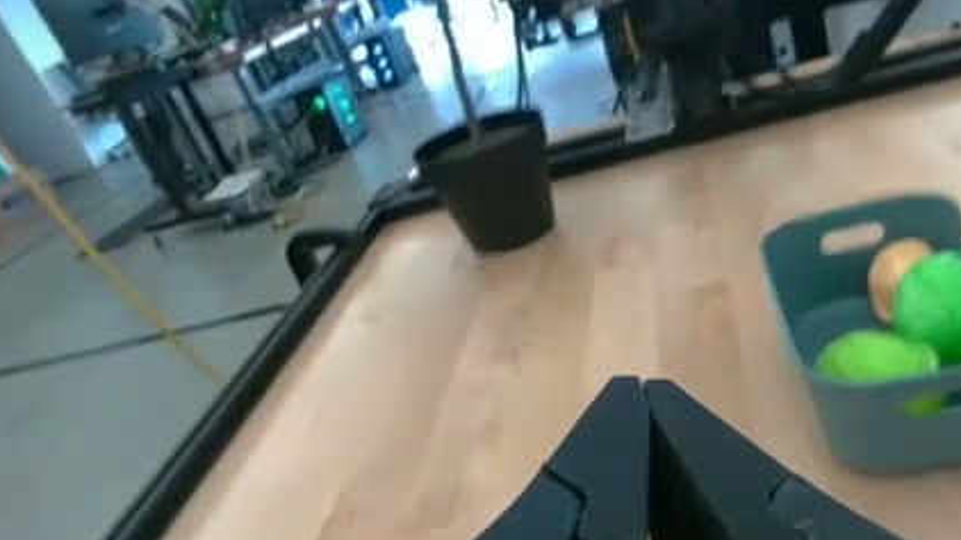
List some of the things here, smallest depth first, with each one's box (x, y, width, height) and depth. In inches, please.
green ball: [815, 330, 130, 85], 12.6 in
black plant pot: [414, 109, 142, 144], 24.6 in

